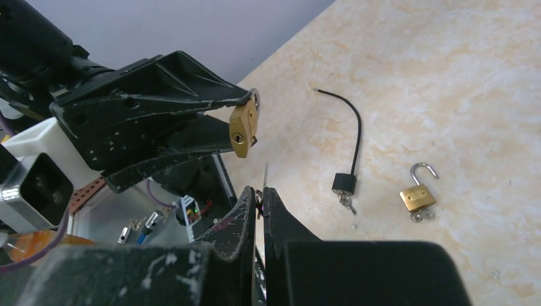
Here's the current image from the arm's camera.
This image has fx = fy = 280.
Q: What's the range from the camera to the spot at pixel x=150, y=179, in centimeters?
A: 74.2 cm.
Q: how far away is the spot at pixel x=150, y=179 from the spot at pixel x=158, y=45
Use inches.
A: 13.6 in.
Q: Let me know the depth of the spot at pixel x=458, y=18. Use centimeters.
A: 50.2 cm.
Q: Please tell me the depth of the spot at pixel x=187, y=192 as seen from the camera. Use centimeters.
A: 55.1 cm.
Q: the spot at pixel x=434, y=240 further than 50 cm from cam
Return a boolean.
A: False
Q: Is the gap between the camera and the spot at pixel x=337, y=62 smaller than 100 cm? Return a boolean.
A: True
